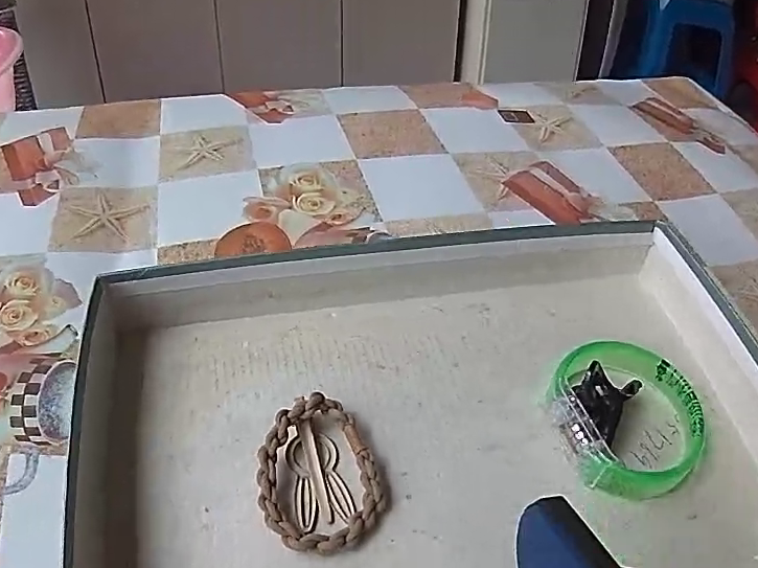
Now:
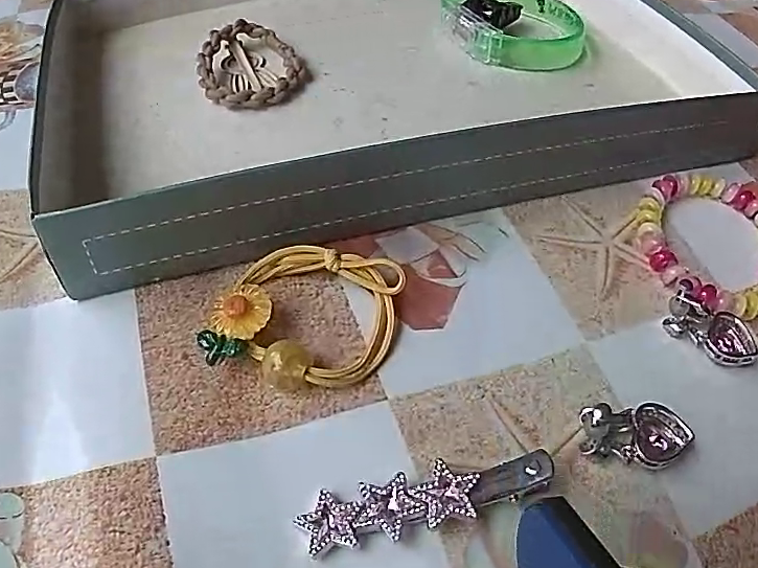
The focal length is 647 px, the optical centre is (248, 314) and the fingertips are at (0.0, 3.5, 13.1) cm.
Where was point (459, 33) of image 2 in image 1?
[566, 436]
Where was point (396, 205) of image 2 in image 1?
out of view
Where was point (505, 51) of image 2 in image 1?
[614, 481]
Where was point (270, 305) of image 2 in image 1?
out of view
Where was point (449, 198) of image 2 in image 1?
out of view
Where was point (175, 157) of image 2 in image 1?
out of view
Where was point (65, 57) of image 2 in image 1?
[101, 398]
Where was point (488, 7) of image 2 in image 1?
[604, 397]
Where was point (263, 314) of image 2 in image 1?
out of view
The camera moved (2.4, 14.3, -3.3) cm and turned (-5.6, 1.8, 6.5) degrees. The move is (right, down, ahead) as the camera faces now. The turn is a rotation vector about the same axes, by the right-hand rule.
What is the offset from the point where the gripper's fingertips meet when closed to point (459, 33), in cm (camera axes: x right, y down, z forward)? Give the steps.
In image 1: (566, 436)
Lens distortion: too large to triangulate
Estimated depth ≈ 27.4 cm
Right of the camera ≈ 10.0 cm
Down from the camera ≈ -13.3 cm
From the fingertips = (right, down, depth) - fingertips = (10.0, -13.3, 27.4) - (0.0, 3.5, 13.1) = (10.0, -16.8, 14.3) cm
If I closed now, would that point be between the fingertips? no
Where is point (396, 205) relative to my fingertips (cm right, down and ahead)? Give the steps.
In image 1: out of view, so can't triangulate
Estimated depth ≈ 20.0 cm
Right of the camera ≈ 4.7 cm
Down from the camera ≈ -3.5 cm
From the fingertips = (right, down, depth) - fingertips = (4.7, -3.5, 20.0) - (0.0, 3.5, 13.1) = (4.7, -7.0, 6.9) cm
If I closed now, would that point be between the fingertips? no
